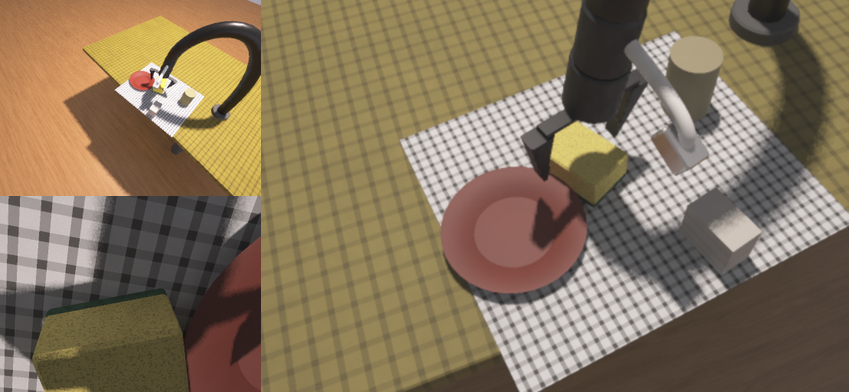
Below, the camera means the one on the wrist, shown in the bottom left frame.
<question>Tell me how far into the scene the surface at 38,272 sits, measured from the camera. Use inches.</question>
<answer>5.8 inches</answer>
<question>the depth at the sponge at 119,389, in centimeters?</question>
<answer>12.9 centimeters</answer>
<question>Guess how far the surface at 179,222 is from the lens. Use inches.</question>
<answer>5.6 inches</answer>
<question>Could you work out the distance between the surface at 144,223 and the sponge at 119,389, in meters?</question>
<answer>0.073 meters</answer>
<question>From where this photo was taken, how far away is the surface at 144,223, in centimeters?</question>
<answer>14.2 centimeters</answer>
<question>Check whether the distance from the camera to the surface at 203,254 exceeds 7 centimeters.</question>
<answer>Yes</answer>
